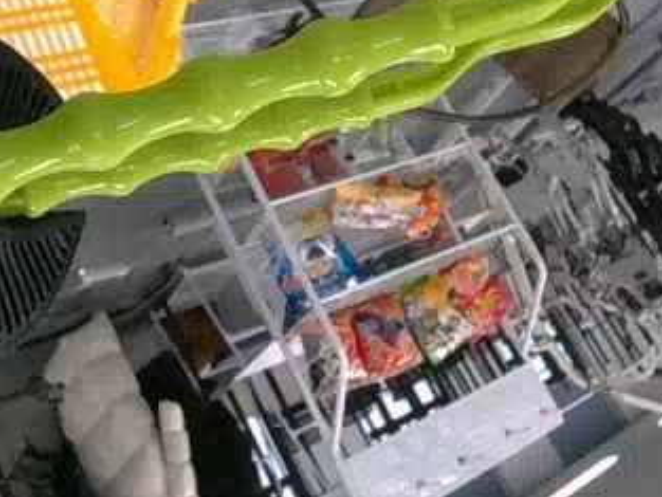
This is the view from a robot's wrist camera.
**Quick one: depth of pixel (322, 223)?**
About 2242 mm.

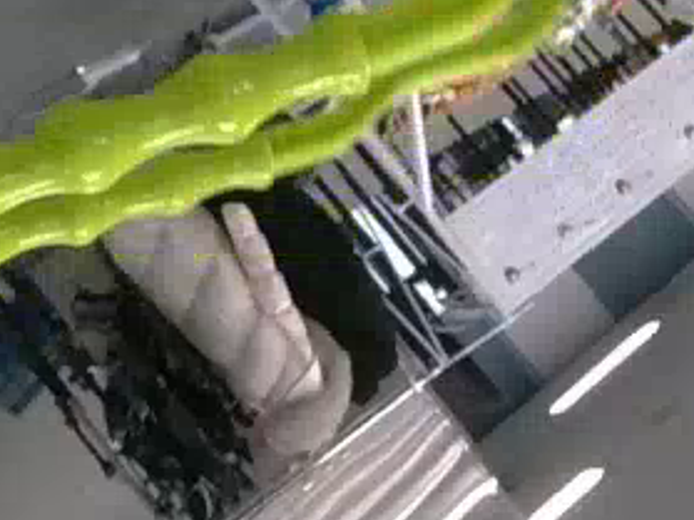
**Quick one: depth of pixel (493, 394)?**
About 8956 mm.

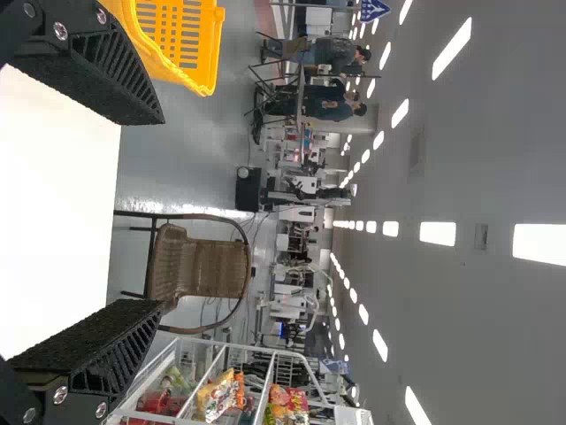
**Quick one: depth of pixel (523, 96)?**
About 2925 mm.

